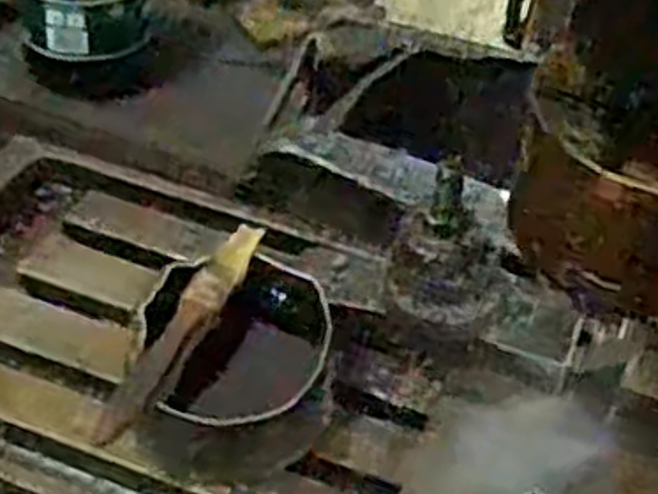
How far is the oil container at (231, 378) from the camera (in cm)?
58.4
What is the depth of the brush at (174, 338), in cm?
55.1
